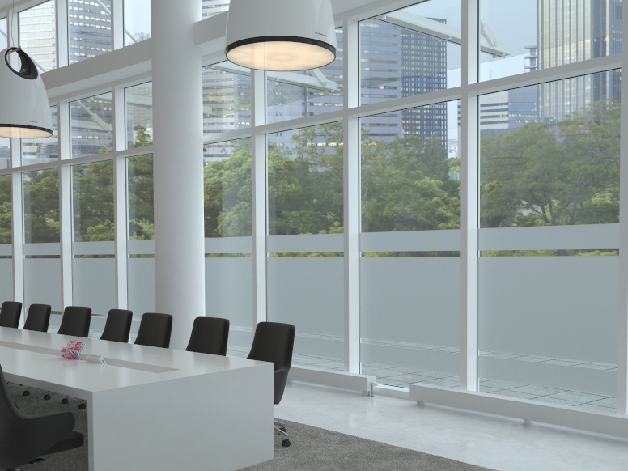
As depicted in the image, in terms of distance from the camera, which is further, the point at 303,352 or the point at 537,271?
the point at 303,352

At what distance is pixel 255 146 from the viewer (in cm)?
933

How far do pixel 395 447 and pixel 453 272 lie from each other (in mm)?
2360

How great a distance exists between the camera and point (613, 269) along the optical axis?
20.2ft

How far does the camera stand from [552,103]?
6.64m

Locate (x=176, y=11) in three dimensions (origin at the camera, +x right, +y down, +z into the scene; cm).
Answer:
(-176, -286, 946)

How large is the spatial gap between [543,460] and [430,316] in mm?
2507

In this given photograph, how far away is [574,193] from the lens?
6453 millimetres

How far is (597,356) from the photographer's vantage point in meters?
6.25

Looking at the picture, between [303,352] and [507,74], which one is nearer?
[507,74]

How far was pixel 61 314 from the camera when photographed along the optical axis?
12.4 meters

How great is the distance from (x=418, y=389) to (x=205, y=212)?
446cm

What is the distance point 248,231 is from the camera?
9641mm

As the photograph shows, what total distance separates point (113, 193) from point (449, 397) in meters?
7.05

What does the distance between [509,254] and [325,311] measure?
8.43 feet

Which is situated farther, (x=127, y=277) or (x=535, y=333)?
(x=127, y=277)

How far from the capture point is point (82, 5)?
12369 mm

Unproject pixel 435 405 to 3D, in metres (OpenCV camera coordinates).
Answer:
(1.24, 1.74, 7.20)

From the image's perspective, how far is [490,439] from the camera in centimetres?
587

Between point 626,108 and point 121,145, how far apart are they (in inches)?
312

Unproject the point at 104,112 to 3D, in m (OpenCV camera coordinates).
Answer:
(-3.42, -1.99, 11.94)

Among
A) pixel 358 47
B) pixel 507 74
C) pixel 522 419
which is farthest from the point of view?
pixel 358 47

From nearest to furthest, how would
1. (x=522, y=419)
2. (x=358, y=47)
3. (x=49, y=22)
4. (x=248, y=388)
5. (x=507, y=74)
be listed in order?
(x=248, y=388) → (x=522, y=419) → (x=507, y=74) → (x=358, y=47) → (x=49, y=22)
